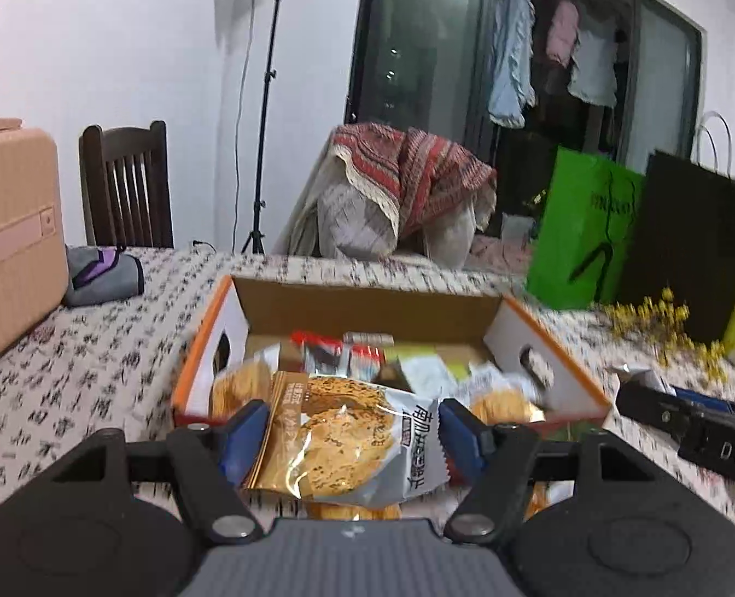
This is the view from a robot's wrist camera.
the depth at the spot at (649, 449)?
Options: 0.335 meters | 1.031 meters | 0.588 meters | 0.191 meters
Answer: 0.335 meters
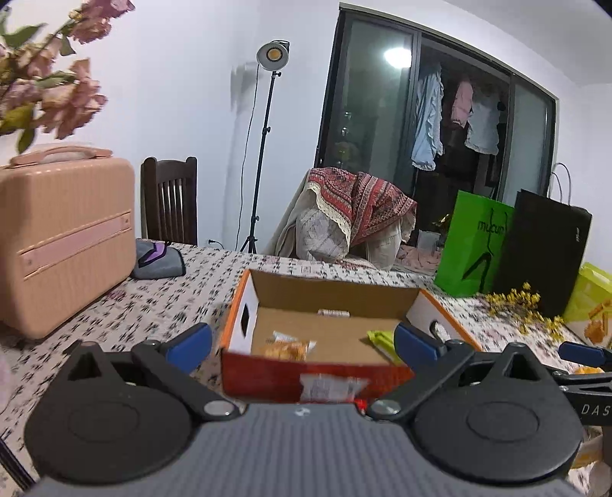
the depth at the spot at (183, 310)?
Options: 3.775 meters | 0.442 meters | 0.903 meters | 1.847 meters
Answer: 0.442 meters
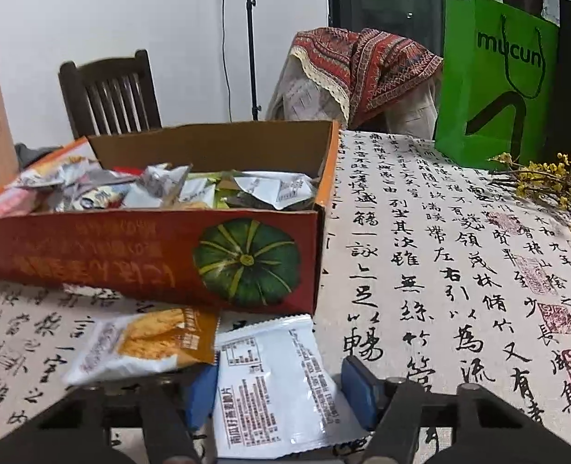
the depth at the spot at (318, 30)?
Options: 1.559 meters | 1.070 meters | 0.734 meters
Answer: 1.070 meters
